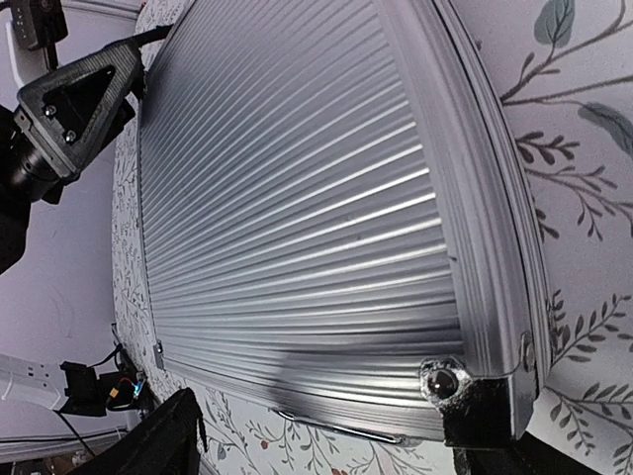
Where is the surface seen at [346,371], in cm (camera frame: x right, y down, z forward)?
(0.9, 4.2, 9.9)

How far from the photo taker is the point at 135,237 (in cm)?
43.9

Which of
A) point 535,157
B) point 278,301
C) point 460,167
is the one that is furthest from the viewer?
point 278,301

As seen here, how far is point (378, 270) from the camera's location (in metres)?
0.089

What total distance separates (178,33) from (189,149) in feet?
0.323

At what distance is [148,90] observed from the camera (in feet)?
0.745

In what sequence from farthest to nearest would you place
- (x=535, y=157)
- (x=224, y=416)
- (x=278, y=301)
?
1. (x=224, y=416)
2. (x=278, y=301)
3. (x=535, y=157)

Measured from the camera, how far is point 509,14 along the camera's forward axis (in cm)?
9.4

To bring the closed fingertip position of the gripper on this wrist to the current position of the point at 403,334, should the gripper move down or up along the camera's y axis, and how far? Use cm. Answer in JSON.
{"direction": "up", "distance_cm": 2.7}

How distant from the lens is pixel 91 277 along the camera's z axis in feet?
2.050

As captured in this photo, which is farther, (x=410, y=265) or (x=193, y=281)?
(x=193, y=281)

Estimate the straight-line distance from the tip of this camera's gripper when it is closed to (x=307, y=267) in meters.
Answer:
0.045

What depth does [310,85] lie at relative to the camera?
0.105 m

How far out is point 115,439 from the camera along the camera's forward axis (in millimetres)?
632

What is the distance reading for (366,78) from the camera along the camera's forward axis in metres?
0.088

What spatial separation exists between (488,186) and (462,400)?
4.8 centimetres

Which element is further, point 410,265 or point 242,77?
point 242,77

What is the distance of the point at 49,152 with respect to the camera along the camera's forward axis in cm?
15.3

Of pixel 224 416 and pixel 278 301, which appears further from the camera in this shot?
pixel 224 416

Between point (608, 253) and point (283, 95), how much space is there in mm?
123

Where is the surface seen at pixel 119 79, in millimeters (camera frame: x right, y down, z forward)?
(-107, -84, 147)

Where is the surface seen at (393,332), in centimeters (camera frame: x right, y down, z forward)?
(2.0, 2.6, 8.6)

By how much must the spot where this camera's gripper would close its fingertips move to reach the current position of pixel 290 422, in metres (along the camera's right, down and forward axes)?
(-0.019, 0.066, 0.098)

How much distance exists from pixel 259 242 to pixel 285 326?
0.108 ft

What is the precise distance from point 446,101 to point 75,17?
2.803 feet

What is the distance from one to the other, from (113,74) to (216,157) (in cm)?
8.5

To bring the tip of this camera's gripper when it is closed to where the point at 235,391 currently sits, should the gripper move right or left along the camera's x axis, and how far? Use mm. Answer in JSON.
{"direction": "left", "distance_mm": 42}
